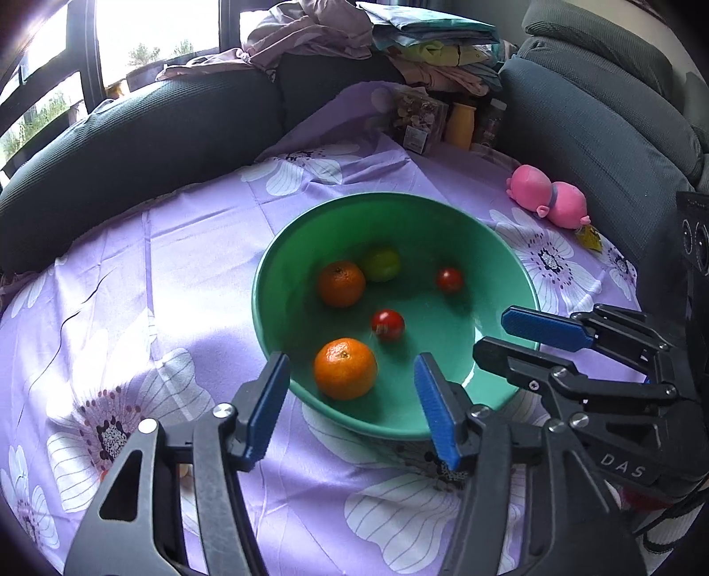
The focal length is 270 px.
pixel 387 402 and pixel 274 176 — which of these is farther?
pixel 274 176

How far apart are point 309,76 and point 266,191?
0.280 m

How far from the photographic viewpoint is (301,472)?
138 mm

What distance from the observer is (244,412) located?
73 millimetres

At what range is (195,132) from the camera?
35.5 centimetres

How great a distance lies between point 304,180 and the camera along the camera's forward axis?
356mm

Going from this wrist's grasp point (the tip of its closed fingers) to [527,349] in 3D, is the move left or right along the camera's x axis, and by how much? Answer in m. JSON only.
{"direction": "right", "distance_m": 0.081}

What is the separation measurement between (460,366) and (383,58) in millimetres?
618

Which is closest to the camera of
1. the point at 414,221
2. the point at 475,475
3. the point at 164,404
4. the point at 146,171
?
the point at 475,475

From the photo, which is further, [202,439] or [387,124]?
[387,124]

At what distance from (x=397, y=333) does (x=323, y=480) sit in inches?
5.01

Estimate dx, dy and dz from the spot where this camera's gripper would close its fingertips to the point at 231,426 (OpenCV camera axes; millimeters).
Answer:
(-37, 7, -62)

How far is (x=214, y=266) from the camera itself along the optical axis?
0.883 ft

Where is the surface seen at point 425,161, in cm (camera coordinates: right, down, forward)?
(13.1, -24.2, 46.0)

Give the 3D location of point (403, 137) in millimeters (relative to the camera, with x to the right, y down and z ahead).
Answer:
(96, -305, 478)

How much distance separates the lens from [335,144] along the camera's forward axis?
46.7cm

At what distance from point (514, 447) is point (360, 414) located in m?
0.140

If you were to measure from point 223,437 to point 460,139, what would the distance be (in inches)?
27.33

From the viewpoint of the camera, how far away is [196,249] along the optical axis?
284 mm

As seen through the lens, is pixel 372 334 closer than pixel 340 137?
Yes

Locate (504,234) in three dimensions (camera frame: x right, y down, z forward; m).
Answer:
(0.202, -0.075, 0.323)

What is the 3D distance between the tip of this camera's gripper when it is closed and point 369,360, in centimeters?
5.7

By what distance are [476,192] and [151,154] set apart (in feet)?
1.882

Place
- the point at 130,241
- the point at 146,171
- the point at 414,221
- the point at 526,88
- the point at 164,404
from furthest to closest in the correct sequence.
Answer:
the point at 526,88 > the point at 146,171 > the point at 130,241 > the point at 414,221 > the point at 164,404

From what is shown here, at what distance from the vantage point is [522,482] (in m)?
0.140

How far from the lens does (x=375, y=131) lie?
0.485 m

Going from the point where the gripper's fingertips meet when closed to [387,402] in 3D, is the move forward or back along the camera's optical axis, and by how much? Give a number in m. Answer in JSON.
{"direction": "forward", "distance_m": 0.065}
